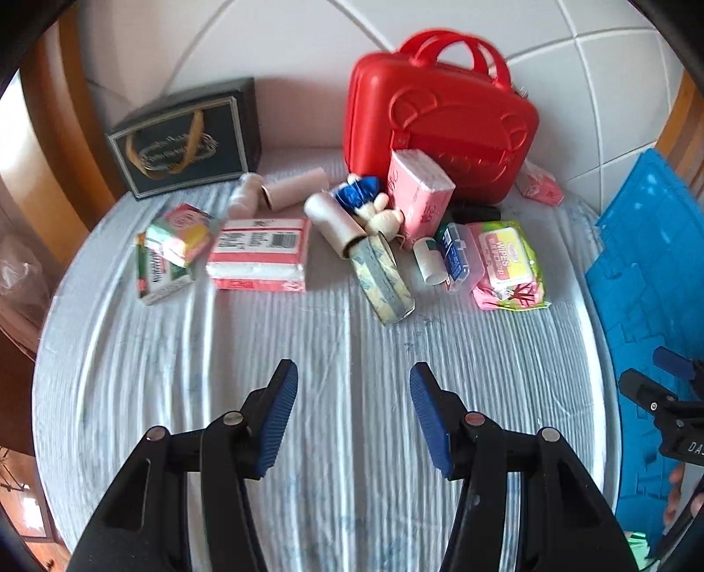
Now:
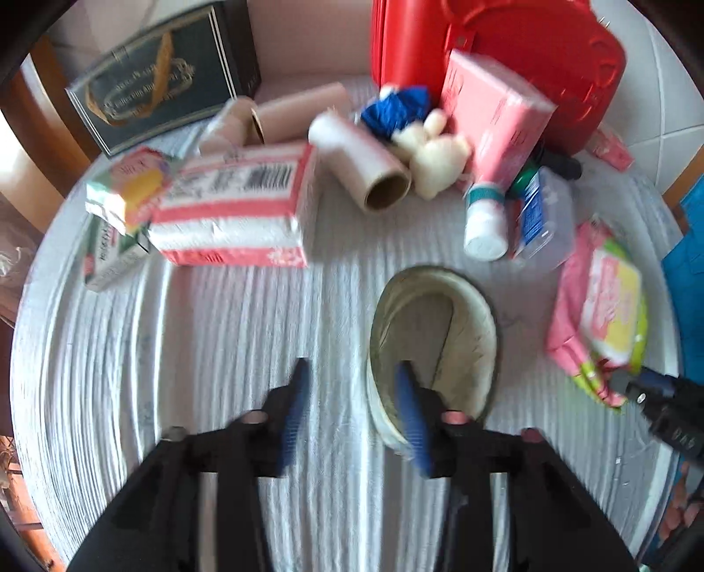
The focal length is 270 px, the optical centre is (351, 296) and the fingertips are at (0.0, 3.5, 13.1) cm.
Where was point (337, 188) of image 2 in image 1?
[323, 242]
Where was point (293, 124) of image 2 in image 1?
[291, 198]
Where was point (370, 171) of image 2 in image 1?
[344, 235]
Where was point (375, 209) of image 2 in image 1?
[348, 257]
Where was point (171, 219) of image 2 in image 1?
[223, 260]
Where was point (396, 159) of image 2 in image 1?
[359, 226]
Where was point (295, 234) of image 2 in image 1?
[300, 273]
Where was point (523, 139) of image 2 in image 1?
[433, 210]
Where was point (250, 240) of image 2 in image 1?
[274, 276]
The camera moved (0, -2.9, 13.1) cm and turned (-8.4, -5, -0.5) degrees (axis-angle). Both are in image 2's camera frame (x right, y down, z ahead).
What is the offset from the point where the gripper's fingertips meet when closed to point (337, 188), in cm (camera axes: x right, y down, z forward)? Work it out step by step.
In image 1: (323, 242)
Lens distortion: too large to triangulate
Depth ≈ 20.1 cm
Right of the camera ≈ -1.1 cm
Down from the camera ≈ -8.5 cm
Offset = (right, down, depth) − fingertips = (-1.1, -8.5, 20.1) − (0.0, 3.5, 13.1) = (-1.1, -12.0, 7.0) cm
Is that point where the fingertips would close? no
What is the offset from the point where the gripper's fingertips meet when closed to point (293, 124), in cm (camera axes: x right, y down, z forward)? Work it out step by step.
In image 1: (291, 198)
Lens distortion: too large to triangulate
Depth ≈ 22.1 cm
Right of the camera ≈ -5.7 cm
Down from the camera ≈ -16.8 cm
Offset = (right, down, depth) − fingertips = (-5.7, -16.8, 22.1) − (0.0, 3.5, 13.1) = (-5.7, -20.3, 9.0) cm
Is that point where the fingertips would close? no
